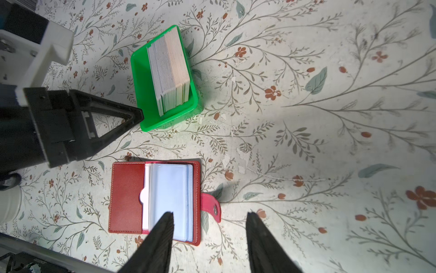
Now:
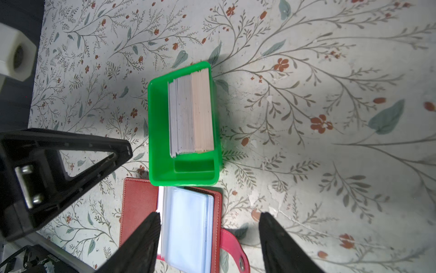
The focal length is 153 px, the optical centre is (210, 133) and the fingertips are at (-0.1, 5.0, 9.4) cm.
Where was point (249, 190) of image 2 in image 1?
[222, 156]
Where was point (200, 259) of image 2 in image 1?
[183, 222]
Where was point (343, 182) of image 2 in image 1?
[291, 134]
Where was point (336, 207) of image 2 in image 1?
[288, 155]
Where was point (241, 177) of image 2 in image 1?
[215, 146]
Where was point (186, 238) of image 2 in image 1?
[171, 207]
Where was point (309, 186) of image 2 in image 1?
[268, 143]
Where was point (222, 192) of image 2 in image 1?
[200, 162]
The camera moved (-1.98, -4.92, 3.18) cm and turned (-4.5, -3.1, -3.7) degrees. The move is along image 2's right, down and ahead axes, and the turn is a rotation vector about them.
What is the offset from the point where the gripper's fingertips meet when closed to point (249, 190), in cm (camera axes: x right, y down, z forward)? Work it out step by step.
In image 1: (222, 156)
Lens distortion: small
Corrected for the turn = (222, 156) rotated by (4.5, 3.1, 3.7) degrees = (229, 145)
Parallax in y = 145 - 190 = -45 px
Pixels from centre = 145 - 133 = 12 px
Depth = (focal length * move down - pixels from centre * move ahead) / parallax = (153 * (-4.92) - 12 * 3.18) / (-45) = (-752.76 - 38.16) / (-45) = -790.92 / (-45) = 17.6 cm
Right of the camera ~ 4.5 cm
Down from the camera ~ 6.2 cm
From the fingertips = (right, down, depth) - fingertips = (4.5, 6.2, 17.6) - (-0.1, 5.0, 9.4) = (4.6, 1.2, 8.2) cm
Between the fingers? no
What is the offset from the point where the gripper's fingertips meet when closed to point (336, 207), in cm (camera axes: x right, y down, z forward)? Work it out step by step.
In image 1: (288, 155)
Lens distortion: small
Corrected for the turn = (288, 155) rotated by (4.5, 3.1, 3.7) degrees = (297, 149)
Parallax in y = 149 - 207 = -58 px
Pixels from centre = 149 - 133 = 16 px
Depth = (focal length * move down - pixels from centre * move ahead) / parallax = (153 * (-4.92) - 16 * 3.18) / (-58) = (-752.76 - 50.88) / (-58) = -803.64 / (-58) = 13.9 cm
Right of the camera ~ 11.5 cm
Down from the camera ~ 6.3 cm
From the fingertips = (right, down, depth) - fingertips = (11.5, 6.3, 13.9) - (-0.1, 5.0, 9.4) = (11.6, 1.3, 4.5) cm
Between the fingers? no
